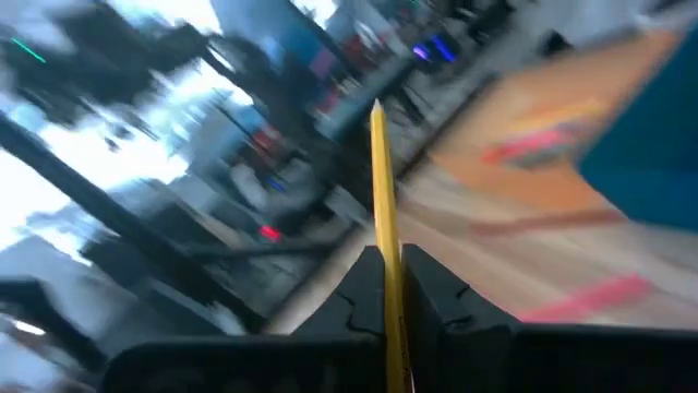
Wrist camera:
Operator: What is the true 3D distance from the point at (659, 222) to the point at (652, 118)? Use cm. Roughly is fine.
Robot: ~9 cm
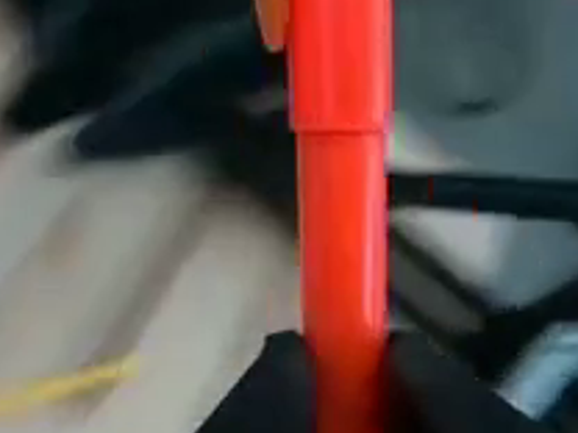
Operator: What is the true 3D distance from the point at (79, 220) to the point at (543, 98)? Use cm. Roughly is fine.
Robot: ~215 cm
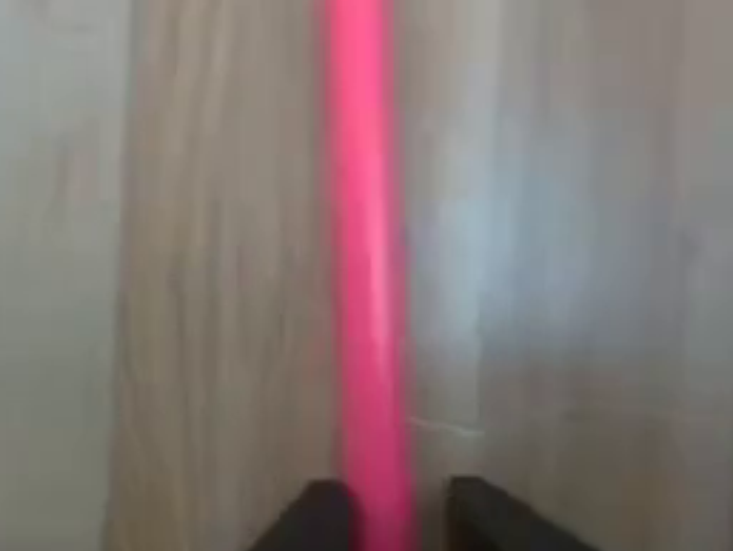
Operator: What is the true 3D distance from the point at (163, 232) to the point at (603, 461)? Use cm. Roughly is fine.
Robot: ~6 cm
